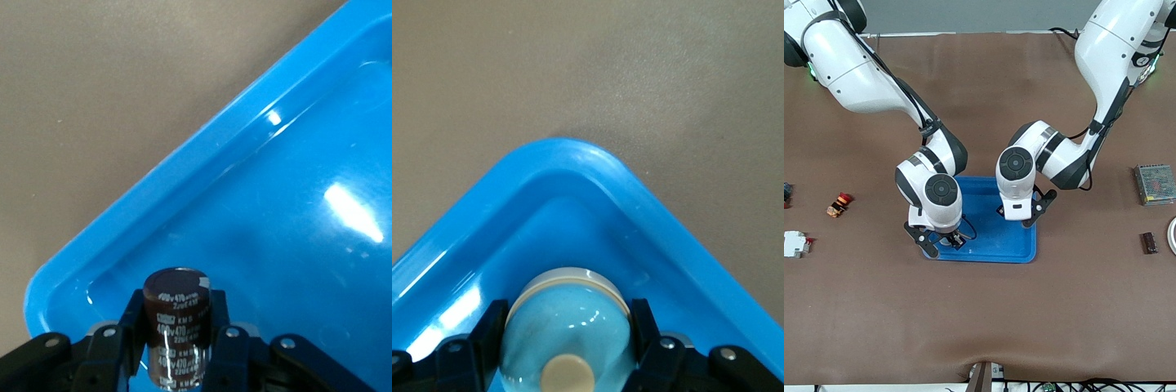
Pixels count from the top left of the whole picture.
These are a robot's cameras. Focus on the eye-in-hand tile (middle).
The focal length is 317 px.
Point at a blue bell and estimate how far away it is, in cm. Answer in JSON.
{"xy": [563, 314], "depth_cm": 12.3}
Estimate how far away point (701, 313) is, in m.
0.14
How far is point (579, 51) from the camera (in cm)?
15.7
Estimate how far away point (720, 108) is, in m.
0.16
